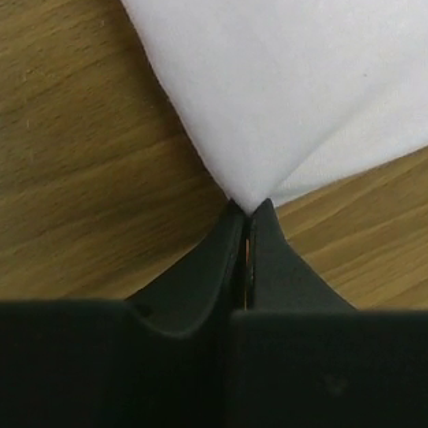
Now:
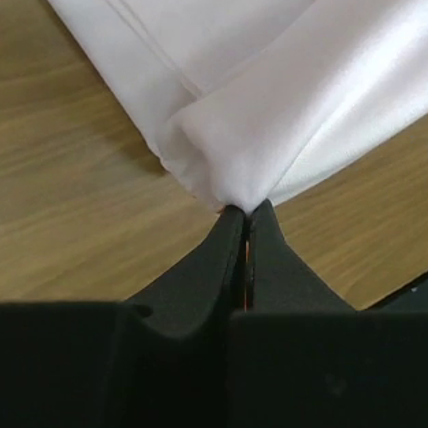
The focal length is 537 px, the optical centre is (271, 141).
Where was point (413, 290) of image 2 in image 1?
out of view
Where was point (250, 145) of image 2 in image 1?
moved
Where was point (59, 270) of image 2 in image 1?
hidden
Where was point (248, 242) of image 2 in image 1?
on the gripper
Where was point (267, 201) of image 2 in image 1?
on the gripper
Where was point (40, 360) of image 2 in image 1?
on the gripper
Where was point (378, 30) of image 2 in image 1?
moved
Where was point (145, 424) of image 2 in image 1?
on the gripper
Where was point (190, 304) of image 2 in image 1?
on the gripper
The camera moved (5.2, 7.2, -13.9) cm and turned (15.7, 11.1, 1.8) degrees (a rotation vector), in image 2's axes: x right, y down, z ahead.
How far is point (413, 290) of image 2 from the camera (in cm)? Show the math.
Same point in image 1: out of view, so can't triangulate
Depth ≈ 44.1 cm
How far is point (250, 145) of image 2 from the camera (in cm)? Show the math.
Same point in image 1: it moved, so can't triangulate
Depth ≈ 13.5 cm
